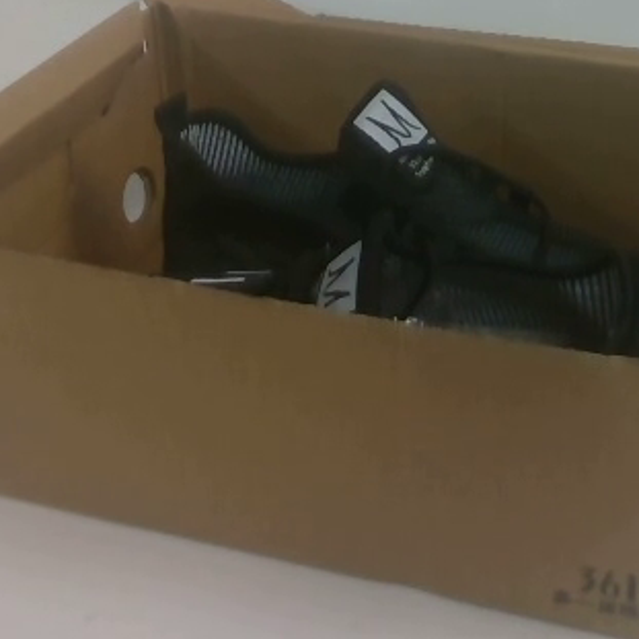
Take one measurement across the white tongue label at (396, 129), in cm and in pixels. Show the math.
Actual span ≈ 2.6 cm
Edge pixels: (368, 105), (415, 145)
Span in the image = √((415 − 368)² + (145 − 105)²) = 62 px
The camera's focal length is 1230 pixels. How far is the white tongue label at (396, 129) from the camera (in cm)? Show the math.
Depth = focal length × actual span / span in the image = 1230 × 2.6 / 62 = 51.6 cm
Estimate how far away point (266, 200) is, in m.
0.531
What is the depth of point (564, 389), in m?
0.389
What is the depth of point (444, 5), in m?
0.879
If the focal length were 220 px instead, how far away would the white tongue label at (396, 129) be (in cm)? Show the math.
Depth = focal length × actual span / span in the image = 220 × 2.6 / 62 = 9.2 cm
